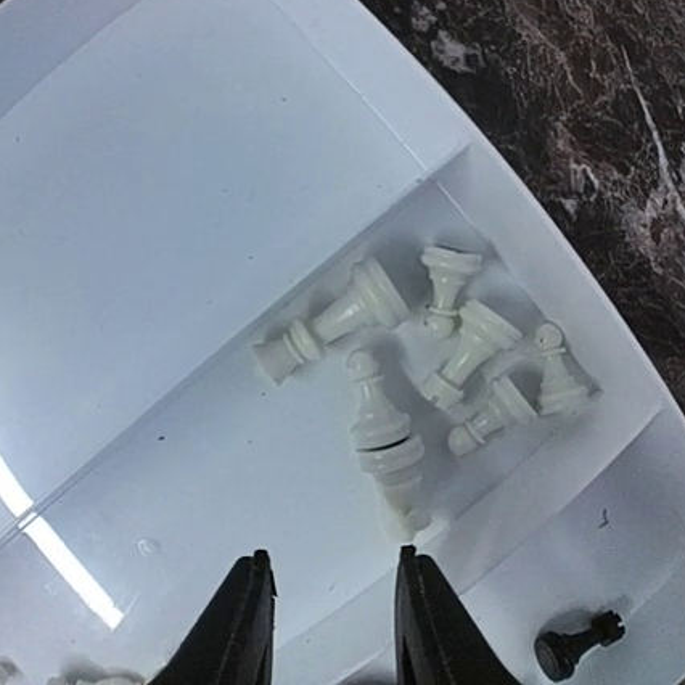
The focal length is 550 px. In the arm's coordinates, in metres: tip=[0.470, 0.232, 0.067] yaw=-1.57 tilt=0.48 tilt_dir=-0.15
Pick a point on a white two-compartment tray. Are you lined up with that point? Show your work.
White two-compartment tray: at (156, 161)
Going straight down, the gripper lands at: (321, 497)
Error right in the picture ~ -0.045 m
Error up in the picture ~ 0.091 m
Picture right, in the arm's axes = (cos(yaw), sin(yaw)) = (cos(-1.57), sin(-1.57)) = (0.001, -1.000)
Picture up, in the arm's axes = (-sin(yaw), cos(yaw)) = (1.000, 0.001)
Move = error right * picture right + error up * picture up = -0.045 * (0.001, -1.000) + 0.091 * (1.000, 0.001) = (0.091, 0.045) m
Target = tip + move = (0.470, 0.232) + (0.091, 0.045) = (0.561, 0.277) m
Length of the move = sqrt(0.091**2 + 0.045**2) = 0.102 m
Lined up (within 0.02 m)? 0.102 >= 0.02, so no
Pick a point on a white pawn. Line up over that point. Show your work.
White pawn: at (452, 267)
Going straight down, the gripper lands at: (321, 497)
Error right in the picture ~ 0.032 m
Error up in the picture ~ 0.061 m
Picture right, in the arm's axes = (cos(yaw), sin(yaw)) = (cos(-1.57), sin(-1.57)) = (0.001, -1.000)
Picture up, in the arm's axes = (-sin(yaw), cos(yaw)) = (1.000, 0.001)
Move = error right * picture right + error up * picture up = 0.032 * (0.001, -1.000) + 0.061 * (1.000, 0.001) = (0.061, -0.032) m
Target = tip + move = (0.470, 0.232) + (0.061, -0.032) = (0.531, 0.200) m
Length of the move = sqrt(0.061**2 + (-0.032)**2) = 0.069 m
Lined up already (within 0.02 m)? 0.069 >= 0.02, so no
